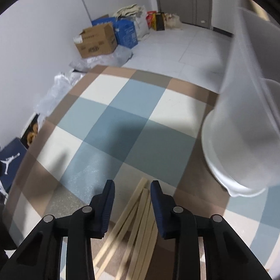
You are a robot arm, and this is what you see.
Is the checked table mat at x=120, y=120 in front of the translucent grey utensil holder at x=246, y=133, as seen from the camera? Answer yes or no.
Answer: No
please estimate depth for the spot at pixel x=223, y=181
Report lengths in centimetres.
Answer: It's 10.5 cm away.
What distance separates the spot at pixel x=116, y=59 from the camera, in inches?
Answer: It's about 32.0 in away.
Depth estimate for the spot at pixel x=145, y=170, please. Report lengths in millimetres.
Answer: Somewhere near 136 mm.
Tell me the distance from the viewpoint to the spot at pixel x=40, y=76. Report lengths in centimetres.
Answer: About 63.0 cm from the camera.
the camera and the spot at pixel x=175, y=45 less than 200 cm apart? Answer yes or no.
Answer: Yes
